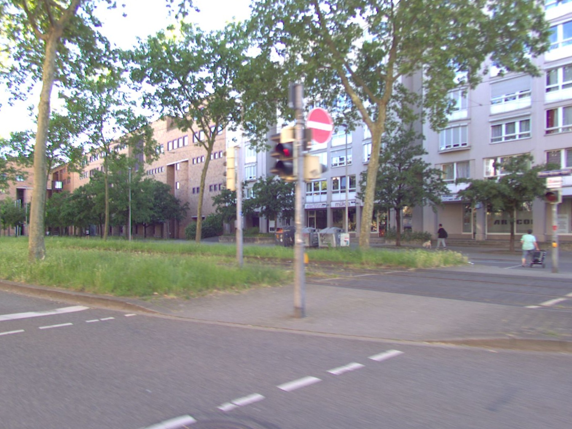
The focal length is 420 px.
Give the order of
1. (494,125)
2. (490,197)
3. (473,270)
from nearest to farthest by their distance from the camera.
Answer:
(473,270) → (490,197) → (494,125)

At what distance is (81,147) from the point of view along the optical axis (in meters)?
34.8

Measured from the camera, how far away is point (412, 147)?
32.4 m

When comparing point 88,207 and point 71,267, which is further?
point 88,207

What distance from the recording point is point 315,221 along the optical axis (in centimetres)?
4795

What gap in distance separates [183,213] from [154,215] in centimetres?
796

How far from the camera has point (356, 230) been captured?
40631 millimetres

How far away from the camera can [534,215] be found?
30.1 m

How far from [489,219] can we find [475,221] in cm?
104

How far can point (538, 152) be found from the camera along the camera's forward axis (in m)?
30.1

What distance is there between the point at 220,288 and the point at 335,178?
3469 centimetres

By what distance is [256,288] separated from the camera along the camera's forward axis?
9.50 m

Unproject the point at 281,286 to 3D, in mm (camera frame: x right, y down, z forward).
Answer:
(-120, 1653, 9937)

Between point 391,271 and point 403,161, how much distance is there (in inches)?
754

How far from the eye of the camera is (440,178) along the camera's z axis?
3161 centimetres

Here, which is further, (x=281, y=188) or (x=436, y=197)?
(x=281, y=188)

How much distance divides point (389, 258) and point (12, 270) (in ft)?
40.5

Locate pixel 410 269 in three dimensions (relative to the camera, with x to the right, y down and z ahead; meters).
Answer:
(4.11, 1.80, 14.56)

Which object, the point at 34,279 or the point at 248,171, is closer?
the point at 34,279

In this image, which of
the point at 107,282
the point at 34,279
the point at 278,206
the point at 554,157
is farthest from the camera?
the point at 278,206

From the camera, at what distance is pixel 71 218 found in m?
55.4

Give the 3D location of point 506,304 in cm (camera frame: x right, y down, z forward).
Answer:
(379, 153, 769)

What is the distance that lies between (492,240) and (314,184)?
17.6 meters
